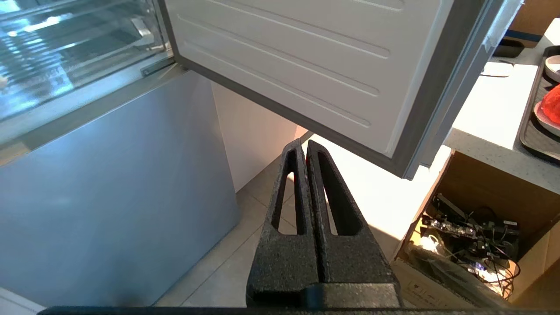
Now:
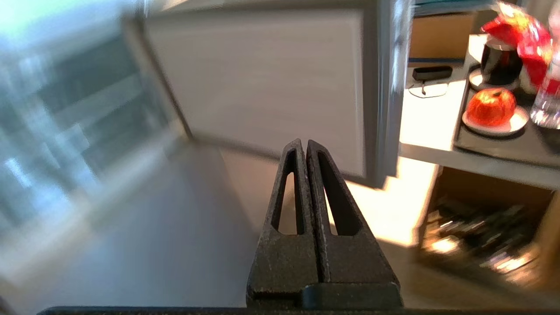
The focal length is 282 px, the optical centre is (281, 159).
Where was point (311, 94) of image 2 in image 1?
[361, 19]
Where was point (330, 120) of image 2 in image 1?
[375, 66]
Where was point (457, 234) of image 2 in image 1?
[442, 235]
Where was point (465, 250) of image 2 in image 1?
[445, 252]
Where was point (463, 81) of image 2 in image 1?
[533, 66]
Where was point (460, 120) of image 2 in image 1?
[530, 112]
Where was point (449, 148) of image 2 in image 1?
[510, 146]
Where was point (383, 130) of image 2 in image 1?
[448, 98]
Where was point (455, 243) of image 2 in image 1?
[437, 243]
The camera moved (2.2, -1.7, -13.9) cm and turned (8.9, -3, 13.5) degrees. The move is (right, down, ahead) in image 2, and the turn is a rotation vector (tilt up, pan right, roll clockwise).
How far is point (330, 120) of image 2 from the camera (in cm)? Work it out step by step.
In image 1: (375, 66)
Lens distortion: small
With the camera's turn undone = (375, 66) rotated by (-8.9, 3, -13.5) degrees = (368, 91)
Disparity in x = 368 - 330 = 38 px
Pixels from centre = 368 - 281 = 87 px
Depth = (focal length × move right - pixels from centre × move ahead) / disparity = (282 × 2.2 - 87 × (-13.9)) / 38 = (620.4 - (-1209.3)) / 38 = 1829.7 / 38 = 48.1 cm
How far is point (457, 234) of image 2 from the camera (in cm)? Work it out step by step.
In image 1: (442, 235)
Lens distortion: small
With the camera's turn undone = (442, 235) rotated by (-8.9, 3, -13.5) degrees = (490, 242)
Disparity in x = 490 - 457 = 33 px
Pixels from centre = 490 - 281 = 209 px
Depth = (focal length × move right - pixels from centre × move ahead) / disparity = (282 × 2.2 - 209 × (-13.9)) / 33 = (620.4 - (-2905.1)) / 33 = 3525.5 / 33 = 106.8 cm
